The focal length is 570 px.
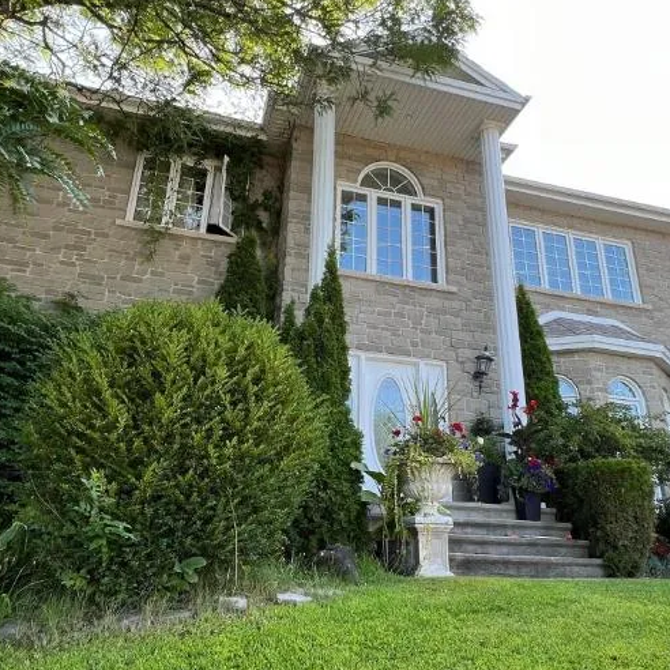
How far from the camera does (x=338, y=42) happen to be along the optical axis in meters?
7.42

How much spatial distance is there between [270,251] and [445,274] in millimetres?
3093

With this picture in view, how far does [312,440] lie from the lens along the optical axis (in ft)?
13.1

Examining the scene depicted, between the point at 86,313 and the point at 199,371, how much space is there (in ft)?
15.3

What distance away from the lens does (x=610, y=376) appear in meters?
9.72

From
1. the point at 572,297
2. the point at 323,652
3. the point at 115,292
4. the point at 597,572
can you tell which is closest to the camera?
the point at 323,652

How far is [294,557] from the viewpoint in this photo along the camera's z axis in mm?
4845

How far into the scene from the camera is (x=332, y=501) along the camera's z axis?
5.34 m

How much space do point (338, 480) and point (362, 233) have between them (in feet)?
18.1

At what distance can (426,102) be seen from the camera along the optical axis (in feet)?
31.8

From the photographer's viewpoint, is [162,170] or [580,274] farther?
[580,274]

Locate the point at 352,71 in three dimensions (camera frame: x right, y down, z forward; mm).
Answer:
(261, -4042, 8765)

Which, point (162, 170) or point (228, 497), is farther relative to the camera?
point (162, 170)

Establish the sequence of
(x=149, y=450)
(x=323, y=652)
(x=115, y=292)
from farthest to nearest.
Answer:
(x=115, y=292), (x=149, y=450), (x=323, y=652)

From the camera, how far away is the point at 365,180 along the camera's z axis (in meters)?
10.4

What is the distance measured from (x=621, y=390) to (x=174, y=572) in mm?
8774

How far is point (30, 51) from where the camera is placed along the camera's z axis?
24.1ft

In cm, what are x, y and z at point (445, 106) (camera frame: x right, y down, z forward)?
(190, -391, 978)

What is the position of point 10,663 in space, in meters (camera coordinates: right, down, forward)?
(-1.40, 1.42, 2.50)

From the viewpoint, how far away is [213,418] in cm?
345

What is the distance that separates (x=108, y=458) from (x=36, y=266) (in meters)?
6.56

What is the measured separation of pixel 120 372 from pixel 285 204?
6.83 meters
